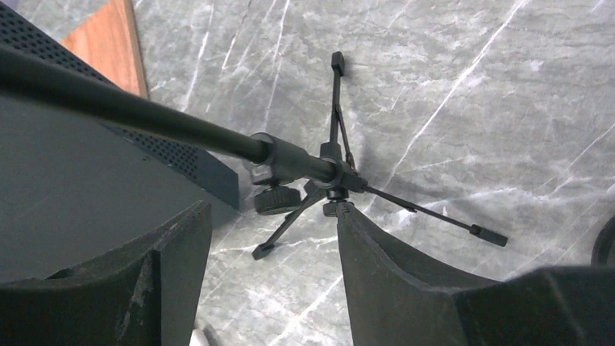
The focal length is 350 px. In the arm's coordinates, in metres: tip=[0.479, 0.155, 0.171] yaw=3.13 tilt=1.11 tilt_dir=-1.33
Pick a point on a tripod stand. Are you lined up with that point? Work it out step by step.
Tripod stand: at (283, 203)
Spot straight below the gripper: (288, 211)
Error right in the picture ~ -0.002 m
Error up in the picture ~ 0.003 m
Picture right, in the arm's axes = (cos(yaw), sin(yaw)) = (cos(3.13), sin(3.13)) = (-1.000, 0.012)
Picture up, in the arm's axes = (-sin(yaw), cos(yaw)) = (-0.012, -1.000)
Move = error right * picture right + error up * picture up = -0.002 * (-1.000, 0.012) + 0.003 * (-0.012, -1.000) = (0.002, -0.003) m
Goal = tip + move = (0.479, 0.155) + (0.002, -0.003) = (0.481, 0.152) m
Length of the move = sqrt(0.002**2 + (-0.003)**2) = 0.004 m
Lined up (within 0.02 m)? 0.004 < 0.02, so yes
